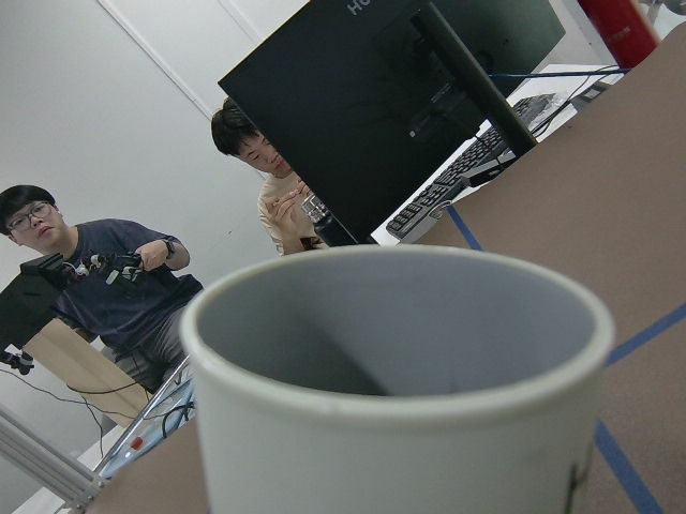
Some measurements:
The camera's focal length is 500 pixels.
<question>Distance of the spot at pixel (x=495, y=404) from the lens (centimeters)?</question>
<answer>7.3 cm</answer>
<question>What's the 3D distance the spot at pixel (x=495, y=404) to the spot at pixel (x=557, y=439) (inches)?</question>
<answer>0.6 in</answer>
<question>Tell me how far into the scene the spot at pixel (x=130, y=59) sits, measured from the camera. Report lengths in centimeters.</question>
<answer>237.6 cm</answer>
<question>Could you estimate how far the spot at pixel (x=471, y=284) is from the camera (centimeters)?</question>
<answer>13.0 cm</answer>
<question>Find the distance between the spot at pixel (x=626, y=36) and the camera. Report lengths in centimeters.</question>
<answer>73.2 cm</answer>
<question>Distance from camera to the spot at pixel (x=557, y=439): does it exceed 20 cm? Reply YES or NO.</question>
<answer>NO</answer>
